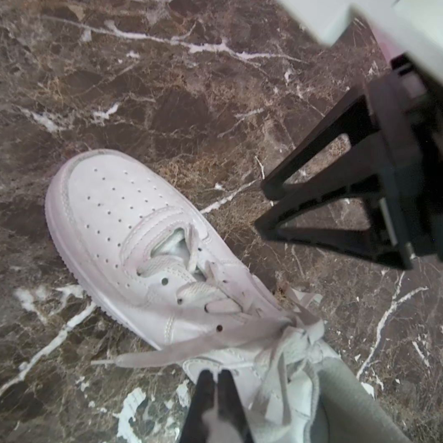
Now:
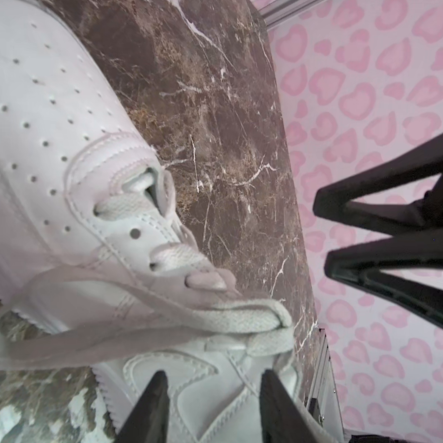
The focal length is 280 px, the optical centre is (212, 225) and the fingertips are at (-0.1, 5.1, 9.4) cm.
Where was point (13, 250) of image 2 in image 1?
[111, 299]
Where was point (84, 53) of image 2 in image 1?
[130, 164]
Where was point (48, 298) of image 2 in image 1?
[135, 324]
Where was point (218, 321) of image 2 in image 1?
[224, 339]
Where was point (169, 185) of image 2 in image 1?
[196, 233]
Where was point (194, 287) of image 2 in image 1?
[211, 312]
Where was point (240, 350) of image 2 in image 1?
[251, 359]
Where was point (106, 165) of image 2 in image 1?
[142, 241]
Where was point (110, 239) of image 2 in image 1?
[150, 287]
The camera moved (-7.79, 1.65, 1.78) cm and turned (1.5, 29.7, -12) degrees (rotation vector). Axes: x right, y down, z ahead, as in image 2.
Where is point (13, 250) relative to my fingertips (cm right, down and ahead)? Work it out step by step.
Match in image 1: (111, 299)
Lens distortion: small
Corrected for the turn = (111, 299) rotated by (-1.5, -29.7, 12) degrees = (-143, 290)
Parallax in x = -143 - 13 = -156 px
Pixels from centre = -143 - 212 = -355 px
Depth = (focal length * move right - pixels from centre * move ahead) / parallax = (280 * (-7.79) - (-355) * 1.78) / (-156) = (-2181.2 - (-631.9)) / (-156) = -1549.3 / (-156) = 9.9 cm
Right of the camera = (x - centre x) * depth / focal length = (13 - 212) * 9.9 / 280 = -7.0 cm
Down from the camera = (y - centre y) * depth / focal length = (250 - 225) * 9.9 / 280 = 0.9 cm
From the fingertips = (right, down, depth) - fingertips = (-7.0, 0.9, 9.9) - (-0.1, 5.1, 9.4) = (-6.9, -4.2, 0.5) cm
Between the fingers? no
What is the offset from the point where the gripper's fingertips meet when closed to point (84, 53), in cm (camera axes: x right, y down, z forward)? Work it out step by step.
Match in image 1: (130, 164)
Lens distortion: small
Corrected for the turn = (130, 164) rotated by (-1.5, -29.7, 12) degrees = (-52, 111)
Parallax in x = -52 - 84 = -136 px
Pixels from centre = -52 - 212 = -264 px
Depth = (focal length * move right - pixels from centre * move ahead) / parallax = (280 * (-7.79) - (-264) * 1.78) / (-136) = (-2181.2 - (-469.92)) / (-136) = -1711.28 / (-136) = 12.6 cm
Right of the camera ~ -5.7 cm
Down from the camera ~ -7.2 cm
From the fingertips = (right, down, depth) - fingertips = (-5.7, -7.2, 12.6) - (-0.1, 5.1, 9.4) = (-5.6, -12.3, 3.2) cm
Between the fingers? no
